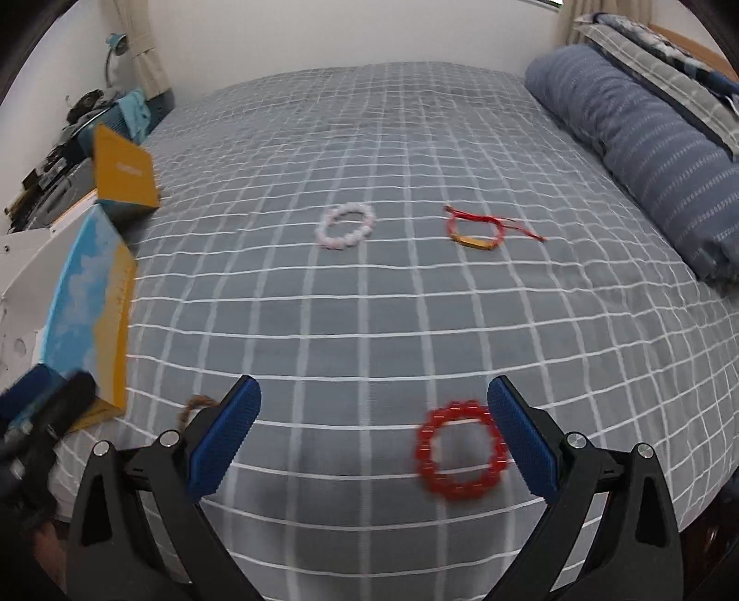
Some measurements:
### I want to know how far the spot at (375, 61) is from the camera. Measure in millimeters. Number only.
798

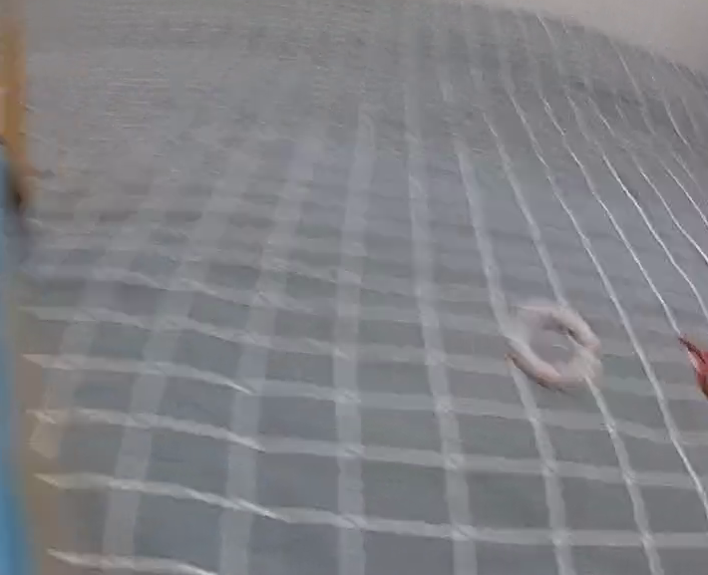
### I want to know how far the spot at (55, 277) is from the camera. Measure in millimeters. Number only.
358

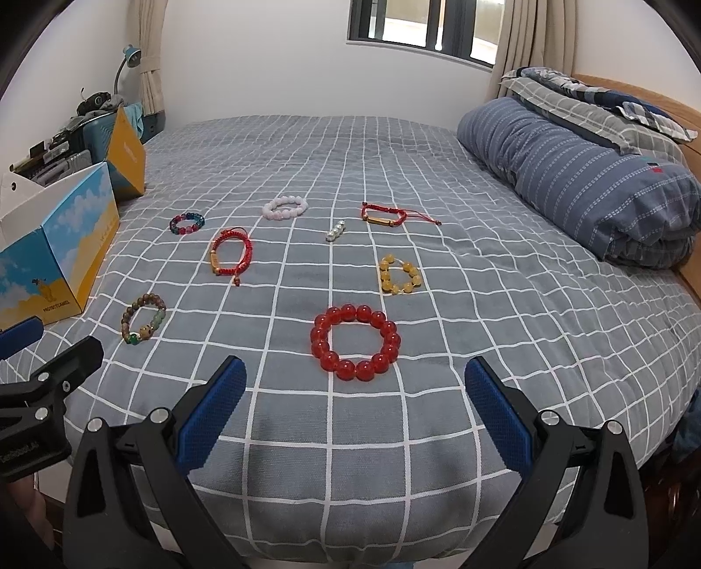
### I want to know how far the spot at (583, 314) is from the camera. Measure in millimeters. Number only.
248

